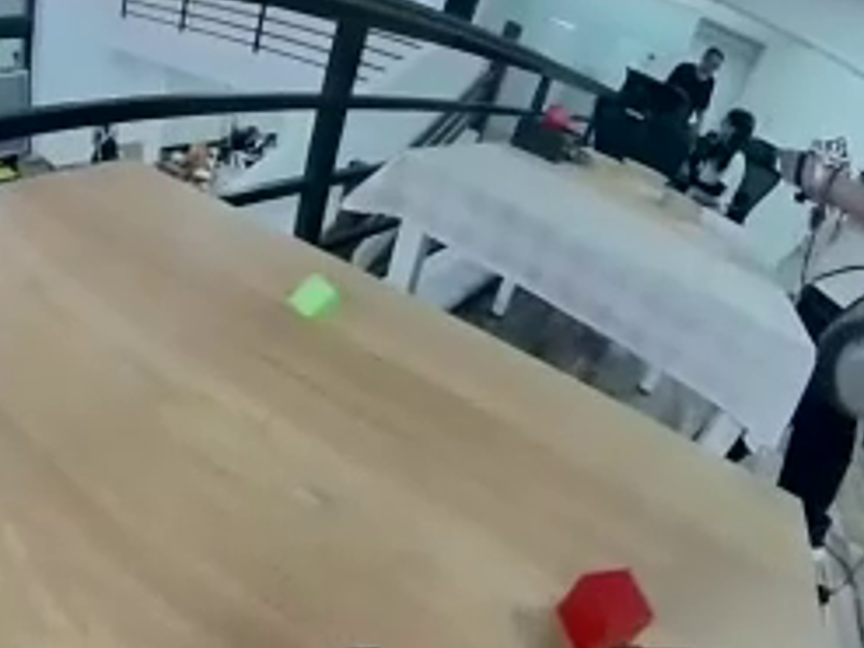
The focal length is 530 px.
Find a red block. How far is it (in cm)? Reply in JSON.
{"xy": [606, 611], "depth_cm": 23.0}
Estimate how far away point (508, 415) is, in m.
0.38
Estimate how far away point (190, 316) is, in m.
0.34
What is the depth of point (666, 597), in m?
0.29
